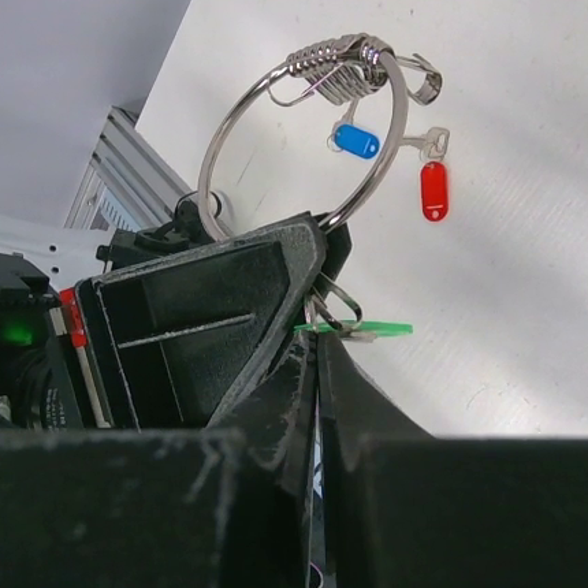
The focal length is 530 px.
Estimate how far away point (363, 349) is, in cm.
47.7
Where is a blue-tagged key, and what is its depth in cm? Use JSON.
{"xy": [356, 141], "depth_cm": 47.8}
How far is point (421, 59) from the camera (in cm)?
44.4
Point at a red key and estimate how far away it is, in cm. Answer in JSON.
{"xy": [435, 186], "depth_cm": 43.0}
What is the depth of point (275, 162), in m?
0.543
